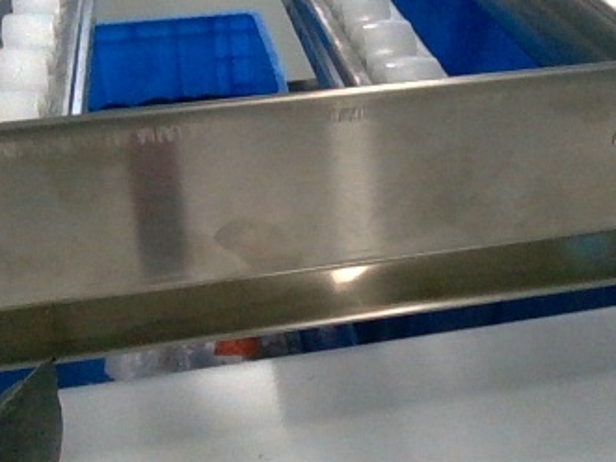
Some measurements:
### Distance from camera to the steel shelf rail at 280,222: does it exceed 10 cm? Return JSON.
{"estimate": true}

